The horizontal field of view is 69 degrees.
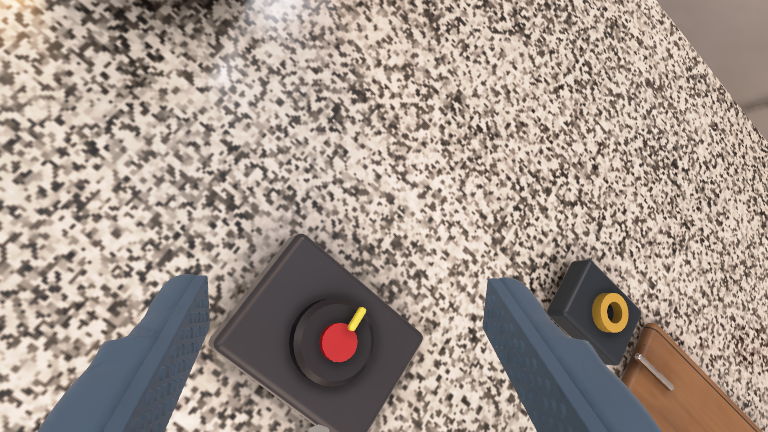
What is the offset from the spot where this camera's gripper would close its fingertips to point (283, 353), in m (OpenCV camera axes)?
(-0.058, 0.068, 0.216)

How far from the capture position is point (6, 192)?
35.4 centimetres

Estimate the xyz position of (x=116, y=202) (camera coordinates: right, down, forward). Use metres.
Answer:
(-0.182, -0.009, 0.382)

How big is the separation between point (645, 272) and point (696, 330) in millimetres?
100

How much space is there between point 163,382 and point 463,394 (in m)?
0.401

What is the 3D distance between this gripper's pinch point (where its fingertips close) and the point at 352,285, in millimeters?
248

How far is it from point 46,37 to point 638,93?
1.924ft

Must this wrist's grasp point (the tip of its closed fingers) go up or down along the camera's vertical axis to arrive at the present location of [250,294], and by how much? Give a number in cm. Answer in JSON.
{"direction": "down", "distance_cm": 2.8}

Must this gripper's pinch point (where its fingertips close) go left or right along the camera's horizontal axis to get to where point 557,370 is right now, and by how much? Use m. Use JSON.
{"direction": "right", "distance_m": 0.047}

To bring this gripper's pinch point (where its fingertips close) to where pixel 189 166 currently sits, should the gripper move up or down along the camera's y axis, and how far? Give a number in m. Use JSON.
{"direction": "up", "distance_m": 0.061}

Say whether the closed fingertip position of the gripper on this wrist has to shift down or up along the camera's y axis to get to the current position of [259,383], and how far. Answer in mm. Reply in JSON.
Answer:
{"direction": "down", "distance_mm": 89}

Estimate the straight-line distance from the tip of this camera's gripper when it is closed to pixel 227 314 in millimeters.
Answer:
263

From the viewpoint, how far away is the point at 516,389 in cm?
14.0

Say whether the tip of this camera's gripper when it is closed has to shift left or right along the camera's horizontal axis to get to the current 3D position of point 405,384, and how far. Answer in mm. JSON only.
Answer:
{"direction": "right", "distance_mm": 28}

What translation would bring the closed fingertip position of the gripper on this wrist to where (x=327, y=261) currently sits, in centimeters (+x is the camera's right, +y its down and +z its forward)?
(-3.1, 0.7, 24.0)

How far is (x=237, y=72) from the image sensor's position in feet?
1.423

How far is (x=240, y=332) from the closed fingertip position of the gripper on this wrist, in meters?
0.228

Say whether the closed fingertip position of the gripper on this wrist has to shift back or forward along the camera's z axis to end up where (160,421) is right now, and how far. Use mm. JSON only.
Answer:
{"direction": "back", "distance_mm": 50}

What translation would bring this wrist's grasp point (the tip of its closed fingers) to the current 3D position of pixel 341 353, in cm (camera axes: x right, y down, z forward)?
(-1.9, 6.8, 21.5)

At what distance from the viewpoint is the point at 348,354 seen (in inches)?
15.10
